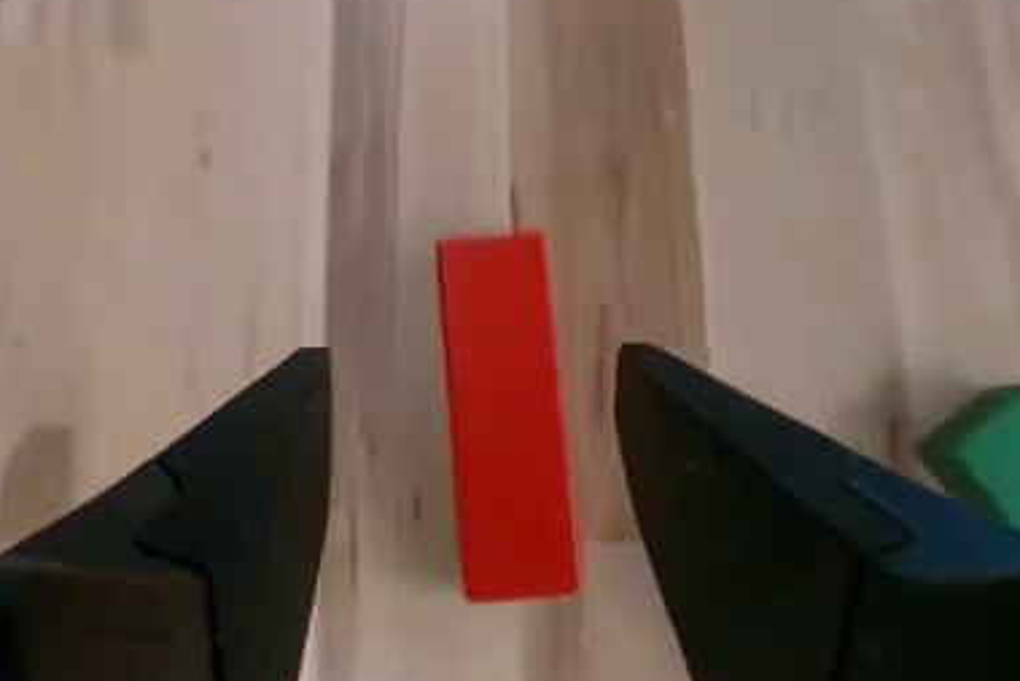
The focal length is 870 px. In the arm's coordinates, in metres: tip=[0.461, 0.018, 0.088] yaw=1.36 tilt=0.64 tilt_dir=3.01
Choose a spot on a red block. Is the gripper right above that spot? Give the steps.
Red block: at (496, 297)
Going straight down, the gripper lands at: (469, 421)
Error right in the picture ≈ 0.007 m
Error up in the picture ≈ 0.027 m
Picture right, in the arm's axes = (cos(yaw), sin(yaw)) = (cos(1.36), sin(1.36)) = (0.209, 0.978)
Picture up, in the arm's axes = (-sin(yaw), cos(yaw)) = (-0.978, 0.209)
Move = error right × picture right + error up × picture up = 0.007 × (0.209, 0.978) + 0.027 × (-0.978, 0.209) = (-0.025, 0.012) m
New position = tip + move = (0.461, 0.018) + (-0.025, 0.012) = (0.436, 0.030) m
Length of the move = √((-0.025)² + 0.012²) = 0.028 m
Lined up (within 0.02 m)? 0.028 ≥ 0.02, so no
